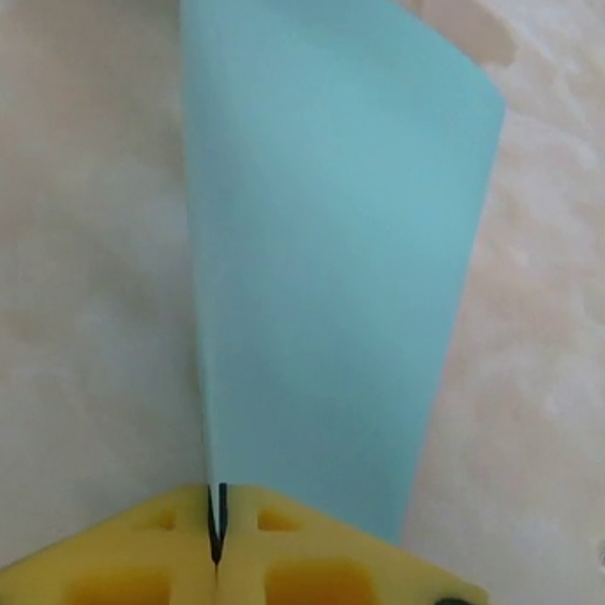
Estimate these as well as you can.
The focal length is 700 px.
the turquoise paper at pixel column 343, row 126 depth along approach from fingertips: 80 millimeters.
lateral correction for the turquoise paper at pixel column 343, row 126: Right.
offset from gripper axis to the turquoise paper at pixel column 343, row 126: Right: 27 millimeters, up: 33 millimeters.
